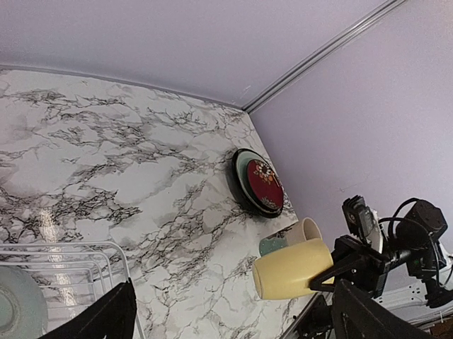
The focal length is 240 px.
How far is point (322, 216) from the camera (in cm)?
78.4
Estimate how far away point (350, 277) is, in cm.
28.0
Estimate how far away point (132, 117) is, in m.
0.486
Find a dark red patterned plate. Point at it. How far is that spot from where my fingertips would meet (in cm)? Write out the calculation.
Where the fingertips would meet: at (233, 298), depth ≈ 9.3 cm
Dark red patterned plate: at (263, 180), depth ≈ 69.4 cm
Forward = object depth - fingertip depth = 69.4 - 9.3 = 60.1 cm
Right of the fingertips ≈ 9.4 cm
Down from the fingertips ≈ -3.5 cm
Distance = √(forward² + right² + down²) = √(60.1² + 9.4² + (-3.5)²) = 60.9 cm
